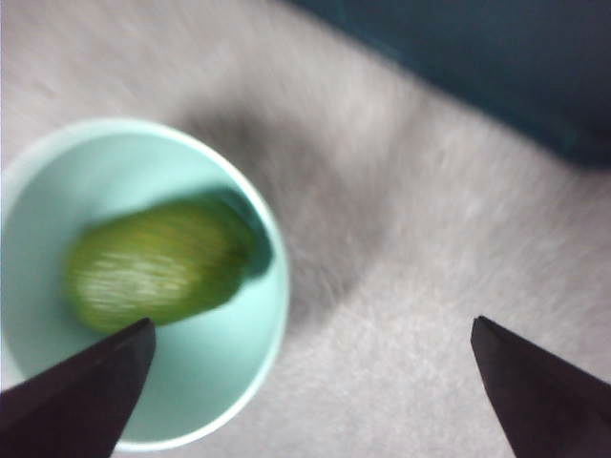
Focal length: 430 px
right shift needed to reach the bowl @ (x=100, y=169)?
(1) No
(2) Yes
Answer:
1
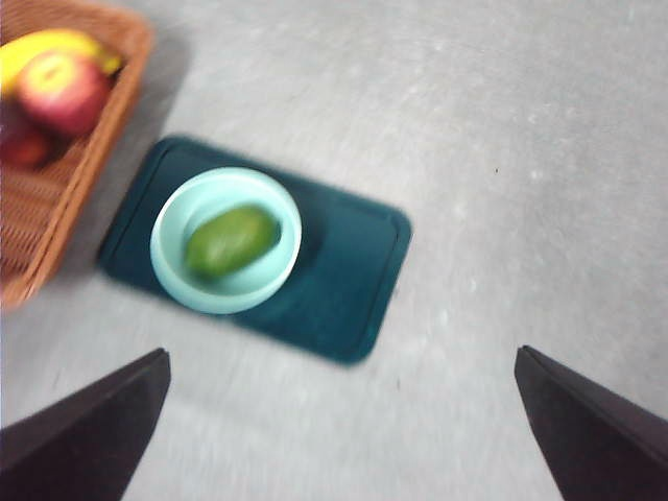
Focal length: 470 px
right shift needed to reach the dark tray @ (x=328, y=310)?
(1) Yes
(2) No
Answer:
2
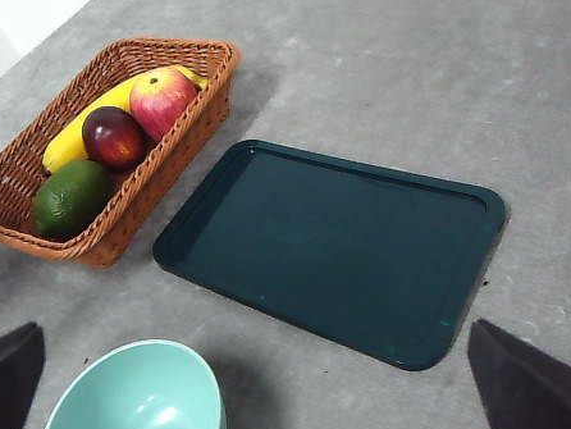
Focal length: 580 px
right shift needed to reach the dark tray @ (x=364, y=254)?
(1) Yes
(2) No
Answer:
1
